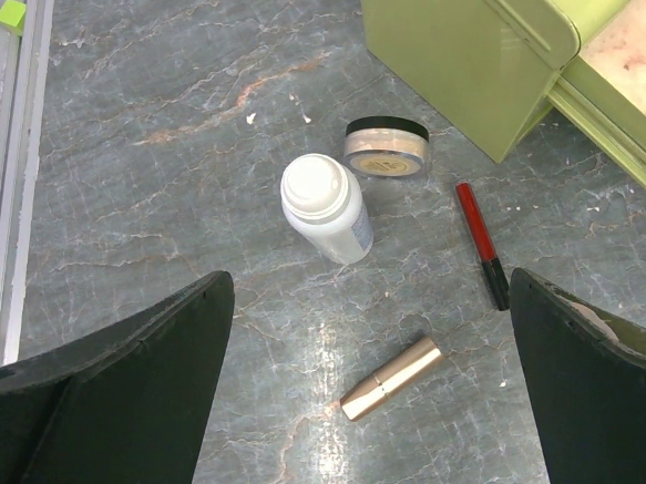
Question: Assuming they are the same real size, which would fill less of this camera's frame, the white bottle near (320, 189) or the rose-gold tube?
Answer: the rose-gold tube

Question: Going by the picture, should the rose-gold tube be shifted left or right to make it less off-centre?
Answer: left

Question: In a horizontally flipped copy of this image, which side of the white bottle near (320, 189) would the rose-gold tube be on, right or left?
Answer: left

